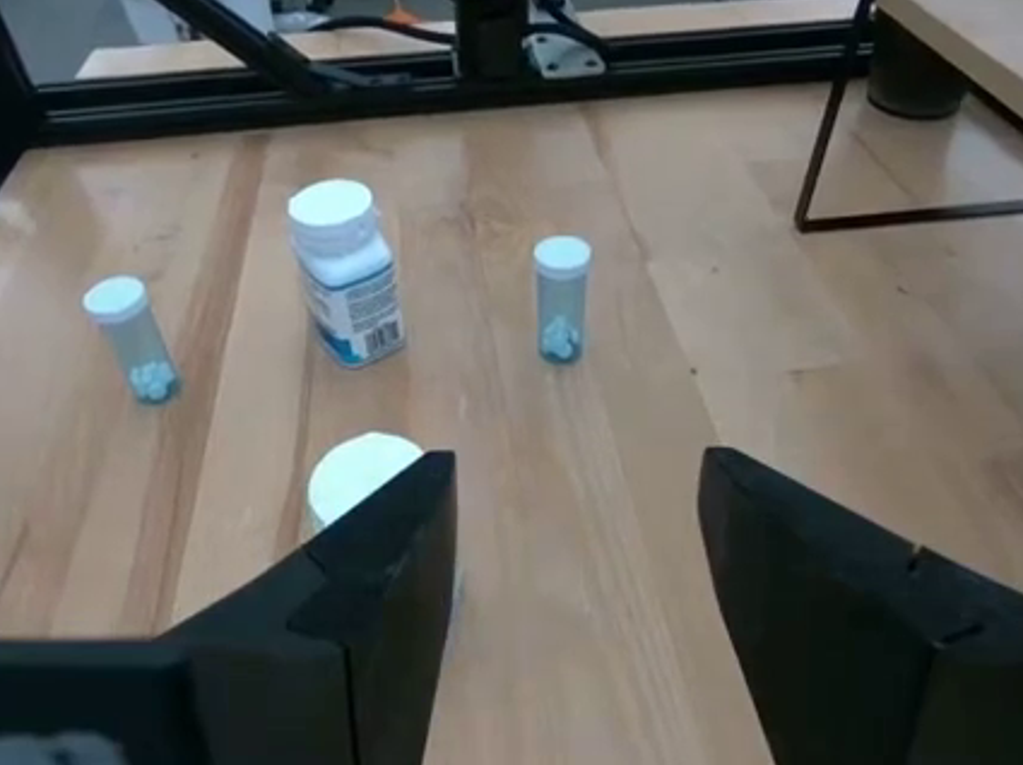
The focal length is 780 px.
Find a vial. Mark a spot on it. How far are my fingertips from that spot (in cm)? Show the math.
Where the fingertips would meet: pixel (578, 479), depth ≈ 10.9 cm
Vial: pixel (116, 301), depth ≈ 34.7 cm
Ahead = object depth − fingertip depth = 34.7 − 10.9 = 23.8 cm
Right of the fingertips ≈ -18.3 cm
Down from the fingertips ≈ -3.8 cm
Total distance = √(ahead² + right² + down²) = √(23.8² + (-18.3)² + (-3.8)²) = 30.3 cm
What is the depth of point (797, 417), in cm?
36.3
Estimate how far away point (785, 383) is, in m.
0.379
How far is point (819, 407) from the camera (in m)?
0.366
